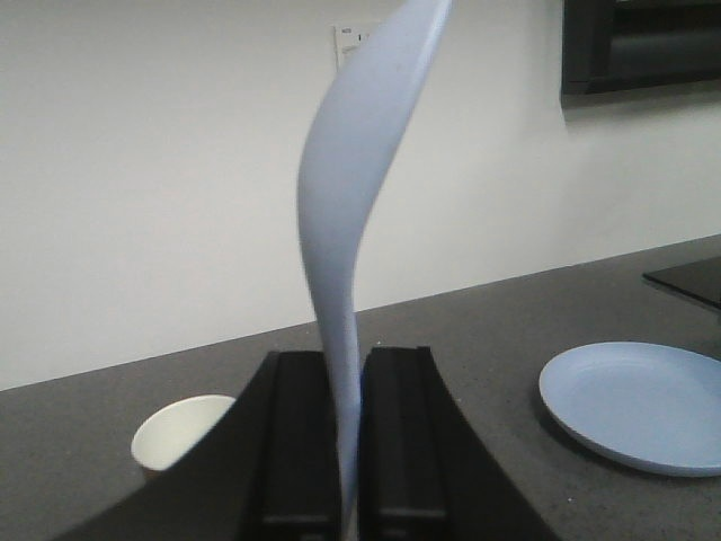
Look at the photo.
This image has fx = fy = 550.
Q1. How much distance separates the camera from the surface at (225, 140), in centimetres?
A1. 79.0 cm

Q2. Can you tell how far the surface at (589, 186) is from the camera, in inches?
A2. 39.4 in

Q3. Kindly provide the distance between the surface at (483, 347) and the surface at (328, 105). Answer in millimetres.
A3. 720 mm

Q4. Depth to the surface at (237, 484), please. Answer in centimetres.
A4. 7.1 cm

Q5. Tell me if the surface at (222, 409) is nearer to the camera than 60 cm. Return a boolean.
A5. true

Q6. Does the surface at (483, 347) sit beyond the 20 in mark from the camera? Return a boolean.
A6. true

